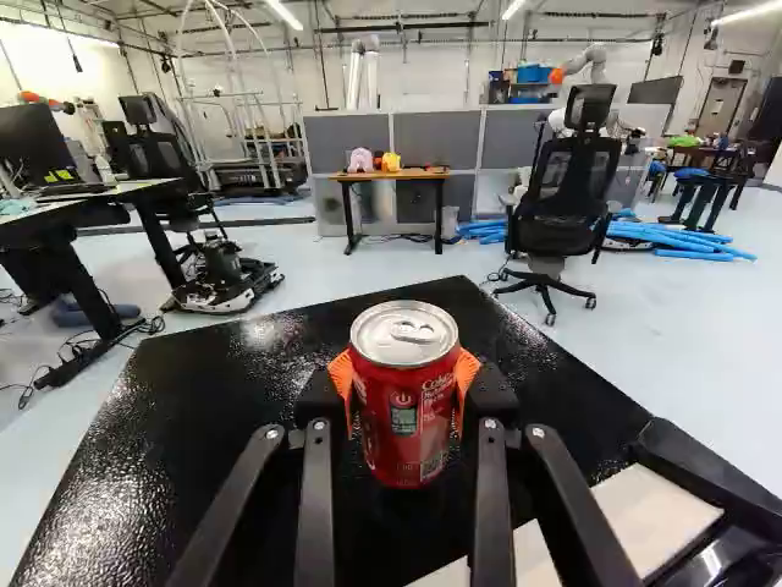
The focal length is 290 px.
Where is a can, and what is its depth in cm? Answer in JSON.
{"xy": [403, 351], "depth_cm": 14.1}
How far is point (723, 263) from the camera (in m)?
2.404
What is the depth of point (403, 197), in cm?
302.2
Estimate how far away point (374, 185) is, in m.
3.001
